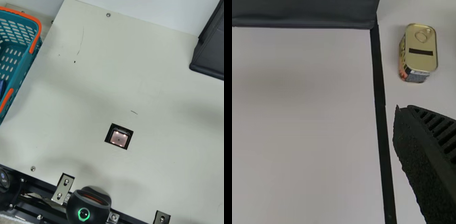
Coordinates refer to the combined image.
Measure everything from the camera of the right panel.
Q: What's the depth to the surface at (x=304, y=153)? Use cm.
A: about 43.2 cm
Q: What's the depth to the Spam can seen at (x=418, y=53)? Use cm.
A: about 47.0 cm
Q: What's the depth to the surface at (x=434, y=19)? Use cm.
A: about 56.2 cm
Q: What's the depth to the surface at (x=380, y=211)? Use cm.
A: about 41.2 cm
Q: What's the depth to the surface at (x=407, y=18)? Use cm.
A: about 55.6 cm
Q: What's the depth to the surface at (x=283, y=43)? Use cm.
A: about 50.5 cm
